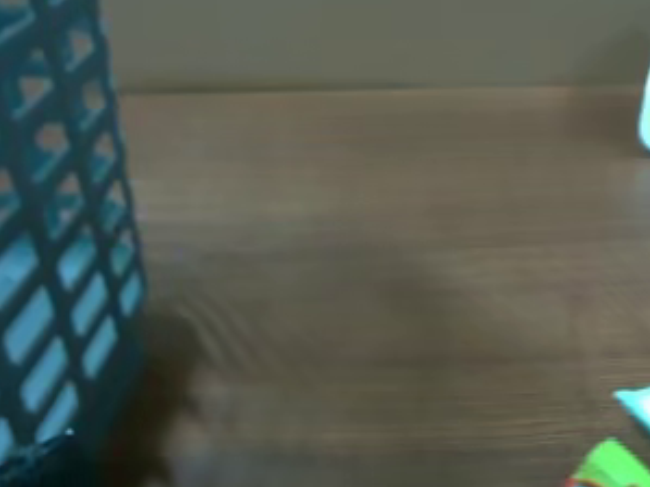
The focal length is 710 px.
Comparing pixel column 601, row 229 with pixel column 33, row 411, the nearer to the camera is pixel column 33, row 411.
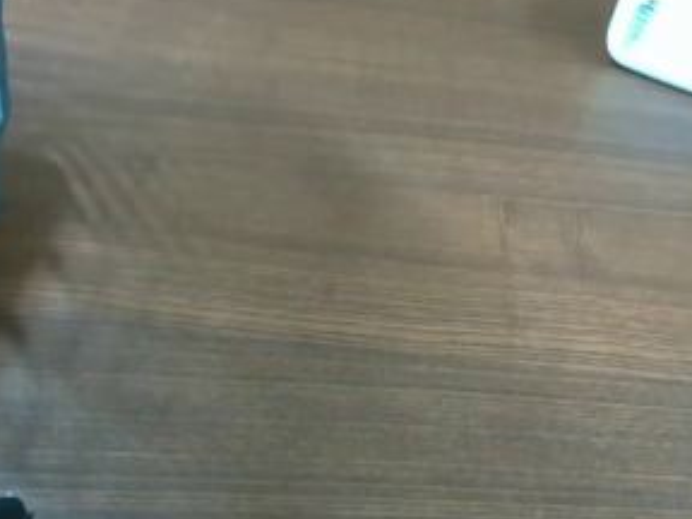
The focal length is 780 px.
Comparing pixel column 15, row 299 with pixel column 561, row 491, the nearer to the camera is pixel column 561, row 491.
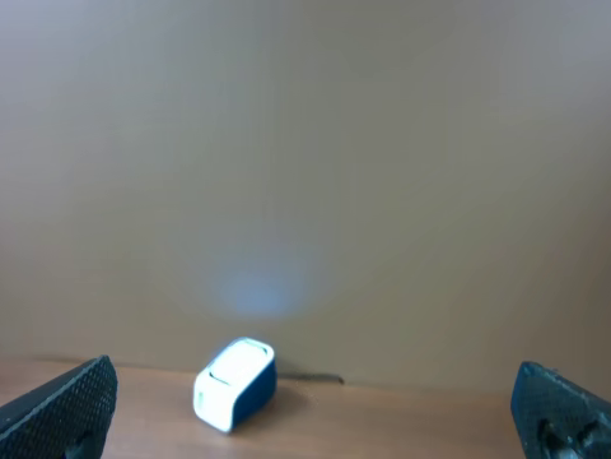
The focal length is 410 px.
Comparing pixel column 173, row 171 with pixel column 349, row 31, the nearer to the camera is pixel column 349, row 31.
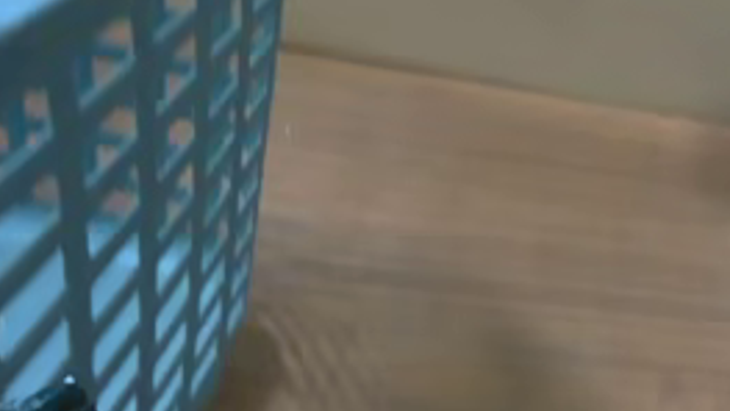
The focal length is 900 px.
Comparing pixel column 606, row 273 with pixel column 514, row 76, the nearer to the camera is pixel column 606, row 273.
